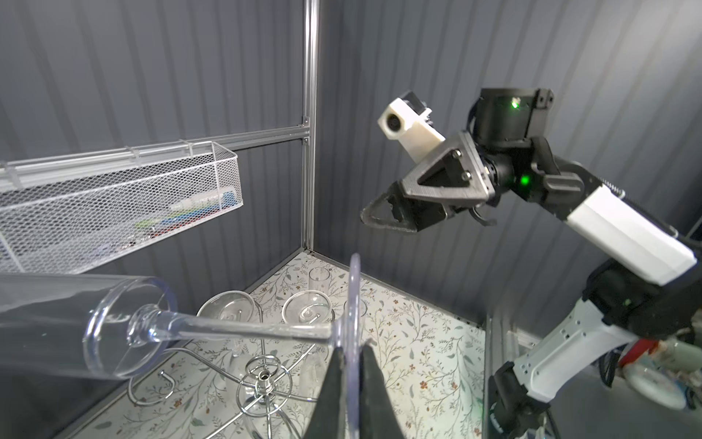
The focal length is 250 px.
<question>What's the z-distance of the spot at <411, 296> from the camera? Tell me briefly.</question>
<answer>Approximately 86.1 centimeters.</answer>
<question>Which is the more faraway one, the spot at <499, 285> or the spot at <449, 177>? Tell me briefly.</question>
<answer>It's the spot at <499, 285>.</answer>
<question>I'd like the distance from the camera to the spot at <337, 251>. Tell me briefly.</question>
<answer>Maybe 103.2 centimeters.</answer>
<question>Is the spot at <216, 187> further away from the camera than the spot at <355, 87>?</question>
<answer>No.</answer>
